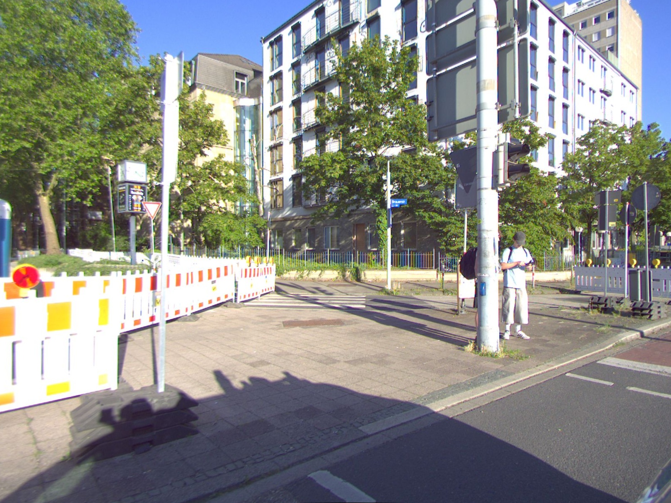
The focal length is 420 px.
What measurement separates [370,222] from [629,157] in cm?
1464

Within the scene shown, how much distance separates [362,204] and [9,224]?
54.4 ft

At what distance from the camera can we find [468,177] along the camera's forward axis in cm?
677

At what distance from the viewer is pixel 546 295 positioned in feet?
47.9

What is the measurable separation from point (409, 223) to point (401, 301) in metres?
11.9

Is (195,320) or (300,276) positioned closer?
(195,320)

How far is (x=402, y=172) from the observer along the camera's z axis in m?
17.5

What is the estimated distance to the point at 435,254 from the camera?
61.8 feet

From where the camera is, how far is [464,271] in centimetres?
683

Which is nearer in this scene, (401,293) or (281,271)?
(401,293)

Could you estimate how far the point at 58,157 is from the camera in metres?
29.1

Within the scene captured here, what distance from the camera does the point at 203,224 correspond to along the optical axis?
886 inches

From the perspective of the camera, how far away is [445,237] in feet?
63.9

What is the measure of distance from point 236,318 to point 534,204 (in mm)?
17211

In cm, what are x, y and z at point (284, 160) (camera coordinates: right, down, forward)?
(-397, -694, 3305)

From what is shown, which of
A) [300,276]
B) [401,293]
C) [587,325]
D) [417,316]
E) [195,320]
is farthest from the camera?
[300,276]

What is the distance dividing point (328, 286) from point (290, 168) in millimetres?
17467

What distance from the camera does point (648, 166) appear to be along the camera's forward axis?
25919mm

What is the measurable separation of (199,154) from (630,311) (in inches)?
1018

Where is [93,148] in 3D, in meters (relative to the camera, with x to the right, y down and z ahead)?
(-15.95, -6.57, 28.16)

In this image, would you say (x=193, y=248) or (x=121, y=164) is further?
(x=193, y=248)

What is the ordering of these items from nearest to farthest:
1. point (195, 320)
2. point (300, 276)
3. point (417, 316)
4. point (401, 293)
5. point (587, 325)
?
point (587, 325) → point (195, 320) → point (417, 316) → point (401, 293) → point (300, 276)

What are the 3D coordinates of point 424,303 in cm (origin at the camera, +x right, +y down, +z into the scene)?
(264, 148, 1228)
